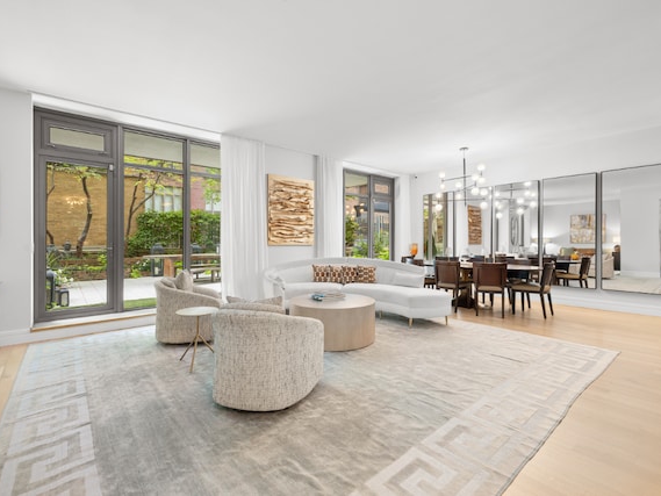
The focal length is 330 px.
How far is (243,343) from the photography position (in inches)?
83.8

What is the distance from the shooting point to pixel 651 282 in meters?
5.39

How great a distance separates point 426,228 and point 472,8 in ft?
20.4

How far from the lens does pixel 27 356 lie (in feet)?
11.1

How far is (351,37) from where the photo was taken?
2909 mm

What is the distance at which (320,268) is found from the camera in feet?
19.4

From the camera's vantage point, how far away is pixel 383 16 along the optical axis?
8.68 feet

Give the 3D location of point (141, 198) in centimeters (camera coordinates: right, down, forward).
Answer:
(-288, -76, 494)

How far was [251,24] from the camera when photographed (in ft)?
8.93

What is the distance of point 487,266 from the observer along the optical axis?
5.25 meters

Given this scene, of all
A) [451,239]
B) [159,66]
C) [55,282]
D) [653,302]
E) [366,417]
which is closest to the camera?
[366,417]

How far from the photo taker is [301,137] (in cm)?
573

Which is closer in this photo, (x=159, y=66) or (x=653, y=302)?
(x=159, y=66)

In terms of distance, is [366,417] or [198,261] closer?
[366,417]

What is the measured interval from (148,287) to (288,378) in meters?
3.83

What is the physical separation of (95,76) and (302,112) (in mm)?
2402

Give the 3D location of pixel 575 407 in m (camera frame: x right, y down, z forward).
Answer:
(1.77, 1.15, 2.40)

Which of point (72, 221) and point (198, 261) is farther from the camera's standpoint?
point (198, 261)

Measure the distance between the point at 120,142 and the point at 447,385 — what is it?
5.22 m

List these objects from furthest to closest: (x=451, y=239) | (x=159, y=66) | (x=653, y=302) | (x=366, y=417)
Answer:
(x=451, y=239), (x=653, y=302), (x=159, y=66), (x=366, y=417)

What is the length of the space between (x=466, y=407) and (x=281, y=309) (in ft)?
4.94

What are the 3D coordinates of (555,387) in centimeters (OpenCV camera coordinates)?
(183, 114, 271)

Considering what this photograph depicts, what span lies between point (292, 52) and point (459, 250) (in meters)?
6.24
